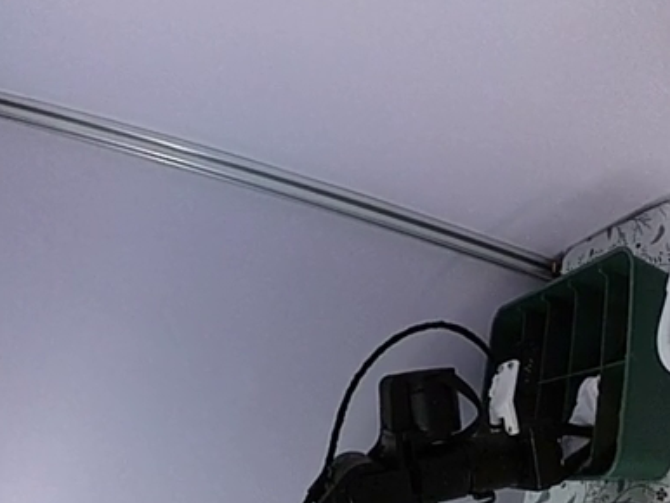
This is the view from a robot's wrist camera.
- point (424,261) vs point (207,451) depth delta: 0.139 m.
- camera depth of point (115,214): 0.778 m.
- camera-nearest of point (403,91) and point (91,446): Point (403,91).
- point (115,214) ↔ point (424,261) distance: 0.444 m.
